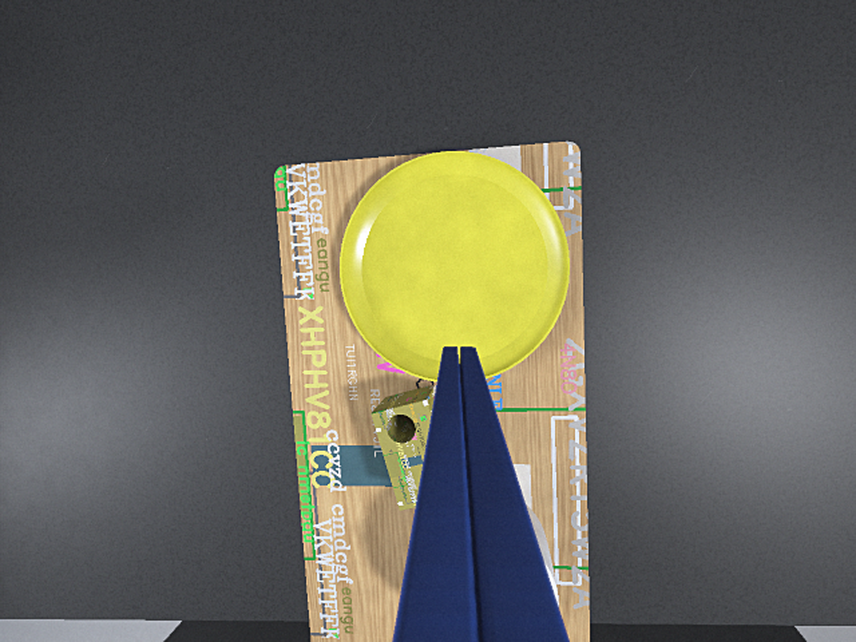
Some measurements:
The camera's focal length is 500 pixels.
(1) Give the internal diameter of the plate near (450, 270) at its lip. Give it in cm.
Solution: 18 cm
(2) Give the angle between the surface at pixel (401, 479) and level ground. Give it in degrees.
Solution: 0°
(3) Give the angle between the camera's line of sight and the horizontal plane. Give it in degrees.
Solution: 80°
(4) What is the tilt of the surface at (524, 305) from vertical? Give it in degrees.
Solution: 90°
